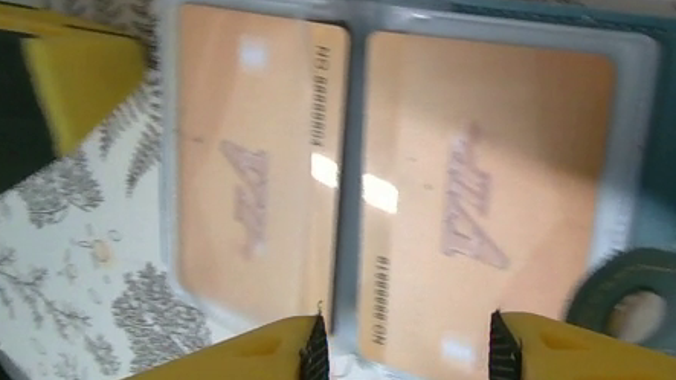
[INFO] fingertip aim correction toward the tan card at (x=484, y=133): 0.017 meters right; 0.013 meters up
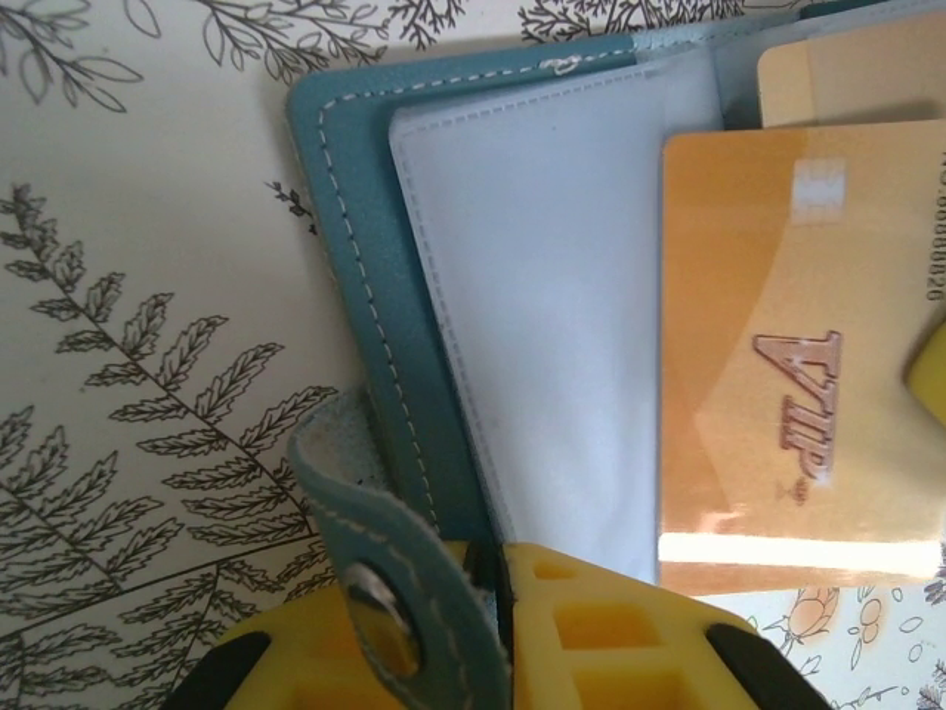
[INFO] fingertip aim correction toward the tan VIP card at (x=868, y=74): 0.063 meters right; 0.073 meters up
